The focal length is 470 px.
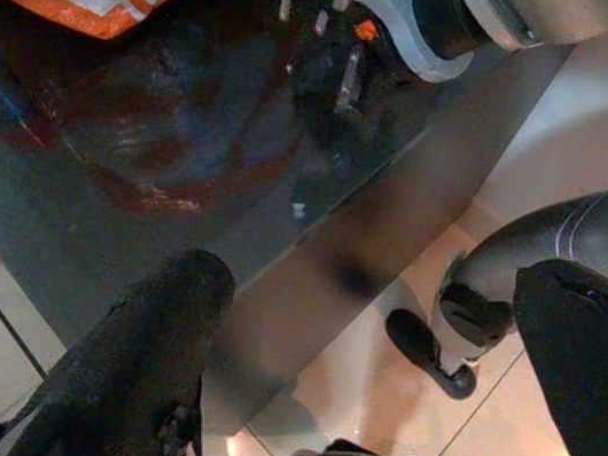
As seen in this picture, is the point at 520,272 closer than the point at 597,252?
Yes

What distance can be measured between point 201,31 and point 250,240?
0.545ft

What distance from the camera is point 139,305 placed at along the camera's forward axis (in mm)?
75

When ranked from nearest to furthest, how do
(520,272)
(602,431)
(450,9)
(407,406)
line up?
(602,431) < (520,272) < (450,9) < (407,406)

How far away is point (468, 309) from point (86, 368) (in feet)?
1.535

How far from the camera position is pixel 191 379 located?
0.081 metres

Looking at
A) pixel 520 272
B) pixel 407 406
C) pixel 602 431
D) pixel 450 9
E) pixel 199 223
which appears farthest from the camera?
pixel 407 406

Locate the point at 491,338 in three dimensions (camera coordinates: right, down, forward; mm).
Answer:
(198, 117, 466)

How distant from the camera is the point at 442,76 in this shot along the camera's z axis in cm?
23.1

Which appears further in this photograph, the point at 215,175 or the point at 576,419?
the point at 215,175

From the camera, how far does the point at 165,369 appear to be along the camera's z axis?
72 mm

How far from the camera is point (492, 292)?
0.457 meters

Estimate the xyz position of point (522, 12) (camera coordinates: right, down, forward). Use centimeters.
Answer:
(9.0, -8.9, 18.4)

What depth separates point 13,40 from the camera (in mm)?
324

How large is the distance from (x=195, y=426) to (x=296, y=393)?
0.701 metres

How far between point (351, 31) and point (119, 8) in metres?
0.185

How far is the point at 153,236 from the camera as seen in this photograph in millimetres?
262

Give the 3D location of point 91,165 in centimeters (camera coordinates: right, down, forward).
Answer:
(-12.8, -3.8, 28.3)

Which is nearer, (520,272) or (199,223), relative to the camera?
(520,272)

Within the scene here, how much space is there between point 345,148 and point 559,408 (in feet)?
0.720

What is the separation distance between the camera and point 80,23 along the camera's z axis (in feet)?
1.070

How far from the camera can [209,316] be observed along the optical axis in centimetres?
8.9

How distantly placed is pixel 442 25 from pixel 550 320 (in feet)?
0.539
